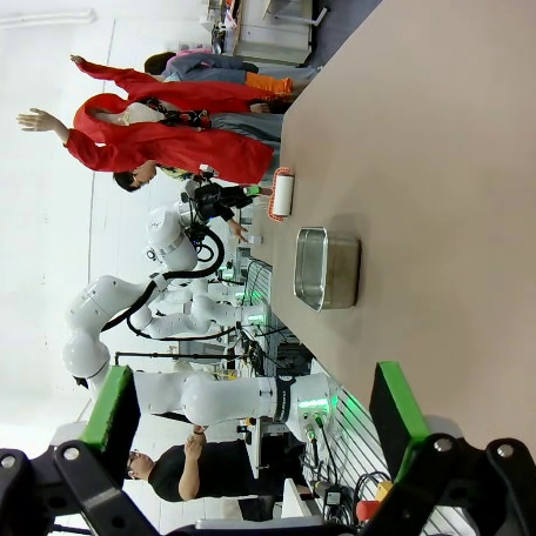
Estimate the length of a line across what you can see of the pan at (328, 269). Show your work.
Physical span ≈ 11.6 cm
Edge pixels: (324, 310), (329, 230)
Span in pixels = sqrt((329 - 324)^2 + (310 - 230)^2) = 80 px
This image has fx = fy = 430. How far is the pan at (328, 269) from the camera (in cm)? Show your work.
Distance from the camera = focal length * physical span / span in pixels = 430 * 11.6 / 80 = 62.4 cm
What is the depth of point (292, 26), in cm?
416.4
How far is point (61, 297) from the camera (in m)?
4.452
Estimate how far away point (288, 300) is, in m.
1.051
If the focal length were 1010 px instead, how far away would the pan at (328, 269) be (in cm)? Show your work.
Distance from the camera = focal length * physical span / span in pixels = 1010 * 11.6 / 80 = 146.4 cm
